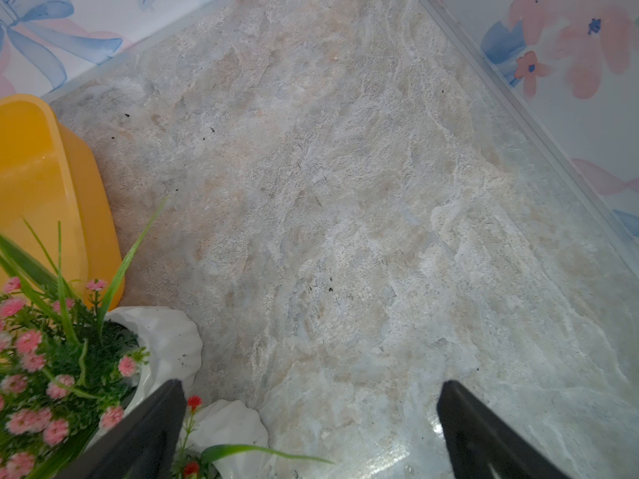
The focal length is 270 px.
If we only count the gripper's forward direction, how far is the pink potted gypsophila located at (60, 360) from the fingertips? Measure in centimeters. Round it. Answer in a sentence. The along-axis distance from the fingertips to the pink potted gypsophila located at (60, 360) works out to 5 cm.
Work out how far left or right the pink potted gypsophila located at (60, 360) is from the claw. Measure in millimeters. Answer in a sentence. Measured left/right from the fingertips, the pink potted gypsophila located at (60, 360) sits 159 mm to the left.
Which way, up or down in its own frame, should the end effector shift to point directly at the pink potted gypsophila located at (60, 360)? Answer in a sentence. For pointing at the pink potted gypsophila located at (60, 360), the required vertical shift in the gripper's own frame is down.
